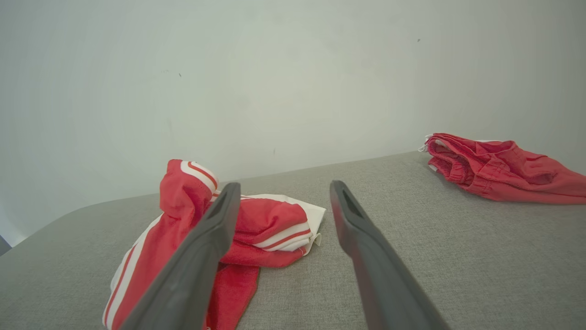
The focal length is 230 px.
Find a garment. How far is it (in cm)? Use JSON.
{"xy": [497, 171], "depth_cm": 26.0}
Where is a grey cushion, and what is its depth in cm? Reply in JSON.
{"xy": [493, 253], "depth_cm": 21.1}
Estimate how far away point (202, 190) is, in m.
0.210
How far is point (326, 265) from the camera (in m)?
0.237
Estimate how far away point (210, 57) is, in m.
0.554
